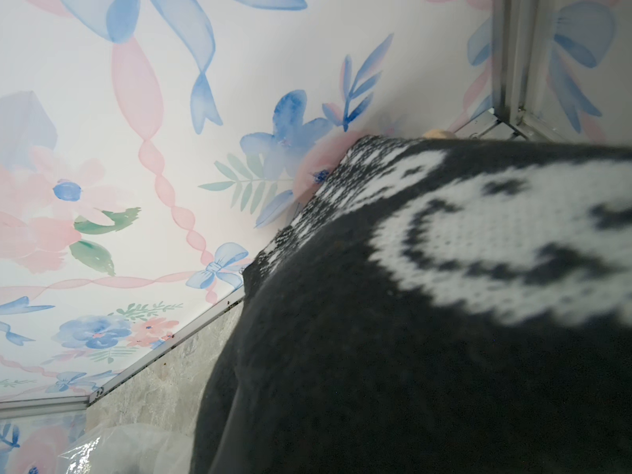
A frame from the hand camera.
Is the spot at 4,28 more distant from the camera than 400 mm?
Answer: no
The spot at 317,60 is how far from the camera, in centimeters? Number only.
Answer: 28.6
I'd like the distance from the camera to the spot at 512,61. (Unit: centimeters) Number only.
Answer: 36.1
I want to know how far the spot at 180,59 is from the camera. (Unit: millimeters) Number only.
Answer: 229
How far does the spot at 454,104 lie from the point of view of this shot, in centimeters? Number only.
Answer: 41.0
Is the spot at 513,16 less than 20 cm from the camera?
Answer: no
